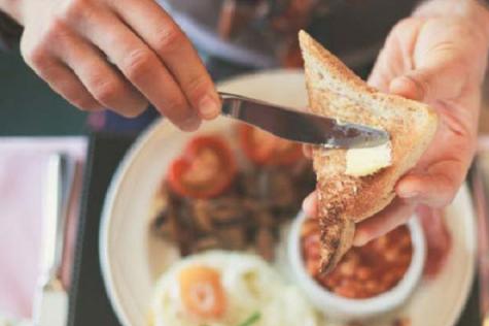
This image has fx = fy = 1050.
(1) Distance between the toasted bread crust located at (330,161) and point (443,312) please
Roughly is fine. Say it as you would aloud.
Solution: six inches
(2) How far apart are point (137,193) and point (173,46) in real space, point to point? Roughly is fine. Say it as you would aloud.
Solution: seven inches
(3) Distance of the toasted bread crust located at (330,161) from the lens? Roughly is fine. Say it as you would aloud.
Solution: twenty-five inches
(4) When you look at this picture and think about how far things are from the camera, which would you say is nearer, point (173,46) or point (0,170)?
Solution: point (173,46)
(5) From where this photo was taken, how far away is point (443,312)? Roughly is fine. Say it as you would aloud.
Solution: twenty-eight inches
(6) How far back from the lens is point (137,193)? Roughly is fine. Say it as you would aloud.
Solution: thirty inches
